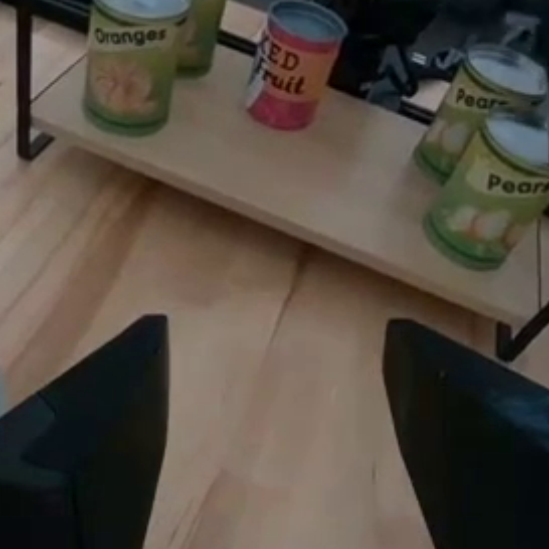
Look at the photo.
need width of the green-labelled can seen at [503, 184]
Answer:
about 6.4 cm
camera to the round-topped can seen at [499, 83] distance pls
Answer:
about 47.9 cm
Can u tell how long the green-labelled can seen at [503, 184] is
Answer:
about 10.7 cm
